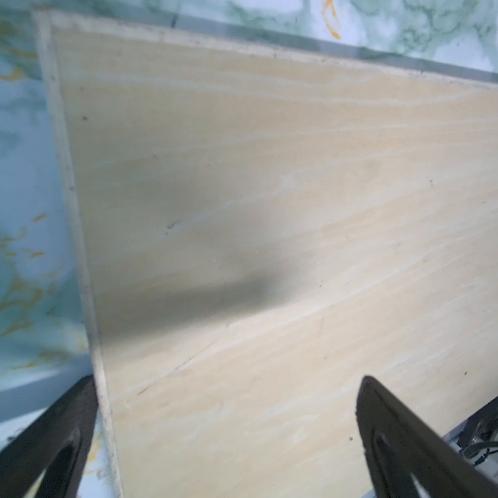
**Question:** Find the gripper-frame vertical offset from the pointing axis to the plywood board @ (332, 220). Measure in cm.
**Answer:** 4.2 up

**Question:** The plywood board @ (332, 220) is on the left or the right of the end effector?
**Answer:** right

**Question:** How much farther forward along the tool axis is the plywood board @ (332, 220) than the fingertips in cm? Just the number.
**Answer:** 4.1

